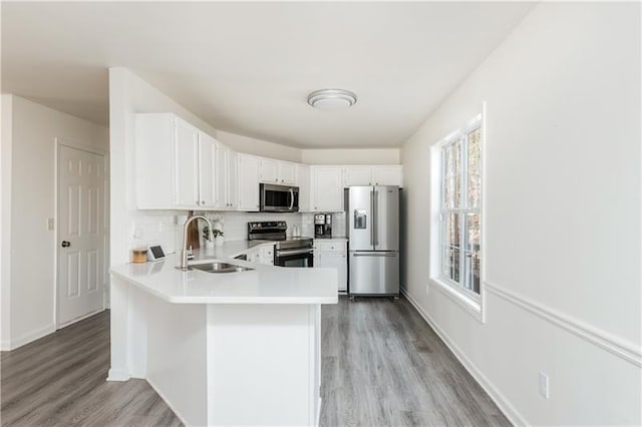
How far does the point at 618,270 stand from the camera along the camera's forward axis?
1404 mm

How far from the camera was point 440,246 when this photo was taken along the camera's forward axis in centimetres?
408

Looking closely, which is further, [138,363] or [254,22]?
[138,363]

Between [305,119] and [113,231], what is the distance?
7.99ft

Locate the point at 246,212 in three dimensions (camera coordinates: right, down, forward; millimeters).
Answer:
(-1118, -8, 5406)

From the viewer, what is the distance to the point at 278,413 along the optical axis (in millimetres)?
1956

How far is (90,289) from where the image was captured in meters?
4.50

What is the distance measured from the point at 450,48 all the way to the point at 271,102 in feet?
6.03

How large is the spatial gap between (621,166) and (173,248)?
11.6ft

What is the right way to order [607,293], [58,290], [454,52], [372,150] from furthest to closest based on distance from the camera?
1. [372,150]
2. [58,290]
3. [454,52]
4. [607,293]

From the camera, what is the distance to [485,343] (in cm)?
261

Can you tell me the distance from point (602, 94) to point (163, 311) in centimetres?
268

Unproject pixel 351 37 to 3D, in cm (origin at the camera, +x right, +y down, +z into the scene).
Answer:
(19, -112, 229)

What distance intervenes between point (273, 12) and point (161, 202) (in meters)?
1.72

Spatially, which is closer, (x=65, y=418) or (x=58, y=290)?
(x=65, y=418)

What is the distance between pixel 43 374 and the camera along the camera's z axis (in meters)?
2.88

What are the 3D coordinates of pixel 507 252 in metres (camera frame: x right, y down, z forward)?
(1.18, 0.24, 2.28)

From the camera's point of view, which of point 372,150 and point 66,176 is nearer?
point 66,176

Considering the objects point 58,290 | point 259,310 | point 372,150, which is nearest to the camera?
point 259,310

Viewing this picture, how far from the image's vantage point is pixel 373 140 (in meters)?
5.52

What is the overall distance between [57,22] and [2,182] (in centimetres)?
218

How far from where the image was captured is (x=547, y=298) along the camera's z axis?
6.11 ft

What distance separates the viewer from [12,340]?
3410 mm
